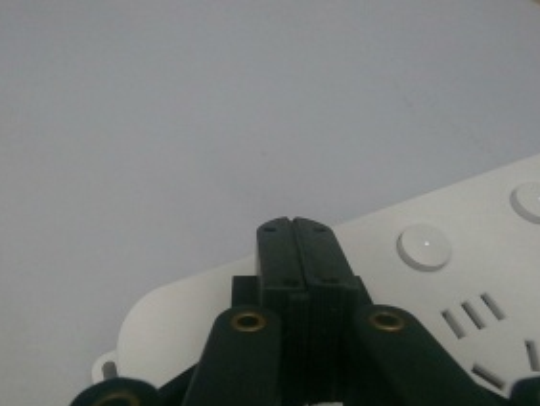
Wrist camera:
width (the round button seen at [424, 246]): 0.6 in
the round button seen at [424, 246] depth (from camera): 4.6 in
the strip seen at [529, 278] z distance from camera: 4.5 in
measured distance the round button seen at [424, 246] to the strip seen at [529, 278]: 1.2 in
